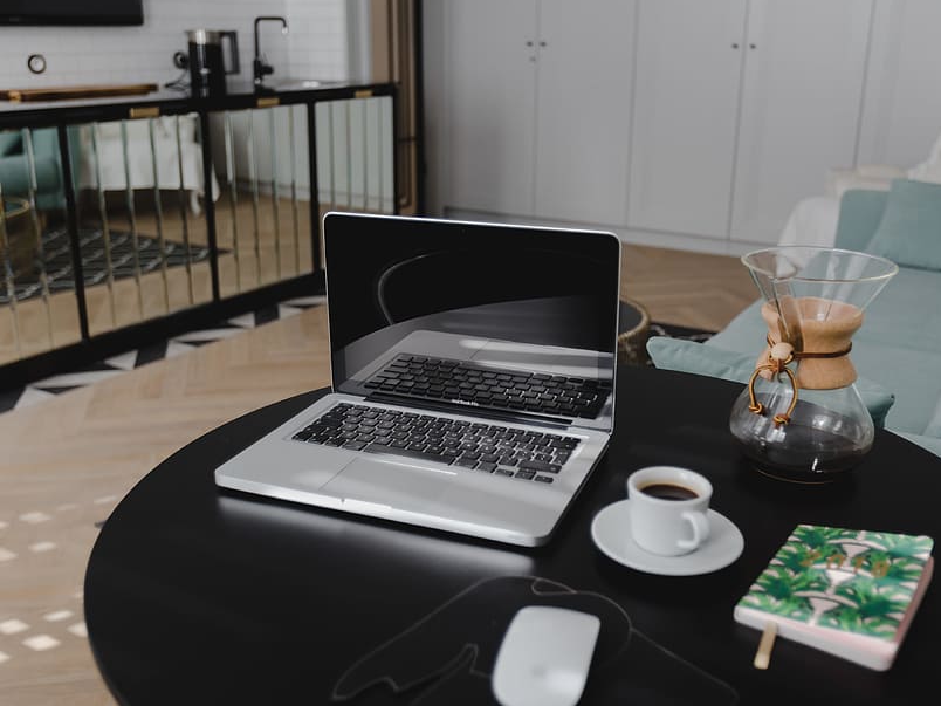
the laptop keyboard near x=442, y=440 depth	1.37 m
the tropical print notebook depth	1.15 m
the glass carafe depth	1.33 m
the white saucer depth	1.18 m
the silver laptop depth	1.44 m
the white saucer actual length	0.12 m
physical length of the laptop keyboard near x=442, y=440	0.25 m
